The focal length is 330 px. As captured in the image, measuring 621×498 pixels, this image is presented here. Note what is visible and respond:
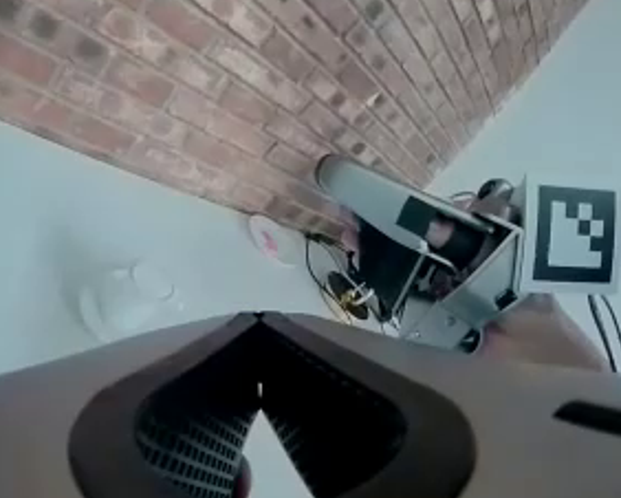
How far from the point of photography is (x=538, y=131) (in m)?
0.964

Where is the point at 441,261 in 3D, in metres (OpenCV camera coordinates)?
(0.078, 0.009, 0.200)

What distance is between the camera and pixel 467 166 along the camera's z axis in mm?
1089

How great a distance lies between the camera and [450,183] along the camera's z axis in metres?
1.117

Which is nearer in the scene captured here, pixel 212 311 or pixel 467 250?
pixel 467 250

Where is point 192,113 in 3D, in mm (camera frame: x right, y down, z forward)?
(-203, -230, 516)

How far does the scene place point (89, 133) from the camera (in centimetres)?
44.9

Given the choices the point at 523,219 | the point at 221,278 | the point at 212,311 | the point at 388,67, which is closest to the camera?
the point at 523,219

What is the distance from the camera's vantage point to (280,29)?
46.4 cm

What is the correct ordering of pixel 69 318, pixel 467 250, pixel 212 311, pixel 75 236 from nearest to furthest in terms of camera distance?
1. pixel 467 250
2. pixel 69 318
3. pixel 75 236
4. pixel 212 311

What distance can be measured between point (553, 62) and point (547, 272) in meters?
1.207

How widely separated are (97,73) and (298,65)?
347mm

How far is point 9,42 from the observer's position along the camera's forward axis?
10.97 inches

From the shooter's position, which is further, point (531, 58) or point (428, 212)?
point (531, 58)

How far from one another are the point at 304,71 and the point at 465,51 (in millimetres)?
471

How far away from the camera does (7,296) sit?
0.889ft

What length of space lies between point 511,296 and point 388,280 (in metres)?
0.089

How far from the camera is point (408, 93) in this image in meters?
0.737

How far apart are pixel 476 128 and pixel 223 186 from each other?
867 millimetres

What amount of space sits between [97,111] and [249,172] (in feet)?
1.126

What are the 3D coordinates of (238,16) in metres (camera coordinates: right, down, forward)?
(-0.102, -0.350, 0.413)

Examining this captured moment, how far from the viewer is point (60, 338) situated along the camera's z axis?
0.987 ft

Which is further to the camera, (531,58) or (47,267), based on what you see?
(531,58)
